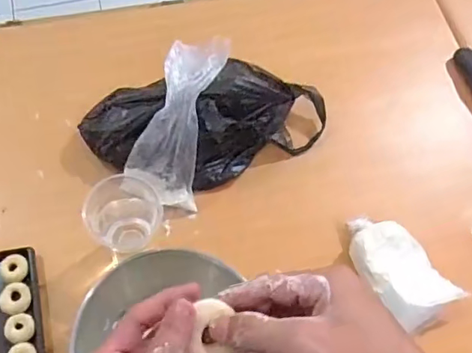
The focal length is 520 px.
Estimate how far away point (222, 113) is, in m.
0.650
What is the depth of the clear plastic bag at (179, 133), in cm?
68.3
